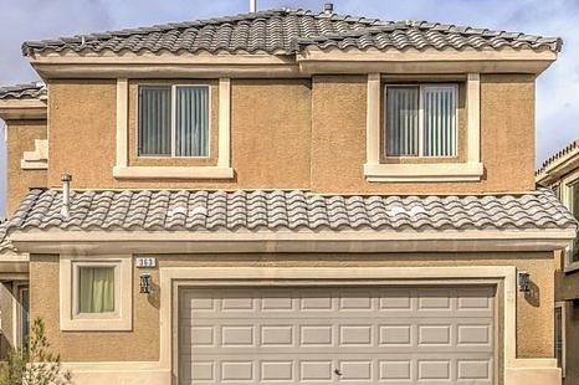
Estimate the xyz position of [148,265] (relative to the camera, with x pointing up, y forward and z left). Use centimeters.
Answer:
(-115, 1917, 224)

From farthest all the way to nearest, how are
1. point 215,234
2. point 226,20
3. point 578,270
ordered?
point 578,270 → point 226,20 → point 215,234

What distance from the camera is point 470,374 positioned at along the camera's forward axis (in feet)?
64.0

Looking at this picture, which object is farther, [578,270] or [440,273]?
[578,270]

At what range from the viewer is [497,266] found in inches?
762

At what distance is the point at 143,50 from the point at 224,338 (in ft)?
16.9

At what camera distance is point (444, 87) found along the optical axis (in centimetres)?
2085

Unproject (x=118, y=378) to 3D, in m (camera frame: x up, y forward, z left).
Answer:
(-2.91, 18.97, 2.68)

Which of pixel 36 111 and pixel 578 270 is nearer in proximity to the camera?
pixel 36 111

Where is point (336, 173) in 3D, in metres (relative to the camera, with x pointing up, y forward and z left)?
(0.33, 20.79, -0.80)

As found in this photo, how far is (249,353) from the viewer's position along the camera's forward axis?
768 inches

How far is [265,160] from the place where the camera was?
21.1 meters

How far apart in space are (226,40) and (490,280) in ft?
21.2

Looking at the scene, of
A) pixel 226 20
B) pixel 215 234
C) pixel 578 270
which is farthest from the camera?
pixel 578 270

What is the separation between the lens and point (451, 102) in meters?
20.9

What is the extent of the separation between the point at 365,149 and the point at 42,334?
255 inches

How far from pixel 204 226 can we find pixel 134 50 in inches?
143

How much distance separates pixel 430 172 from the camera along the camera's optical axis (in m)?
20.8

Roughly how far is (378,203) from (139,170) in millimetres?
4156

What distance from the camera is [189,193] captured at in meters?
20.8

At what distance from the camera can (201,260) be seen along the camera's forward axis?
1929 cm

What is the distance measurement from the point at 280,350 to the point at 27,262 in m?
5.10

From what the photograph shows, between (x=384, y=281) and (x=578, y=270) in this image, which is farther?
(x=578, y=270)
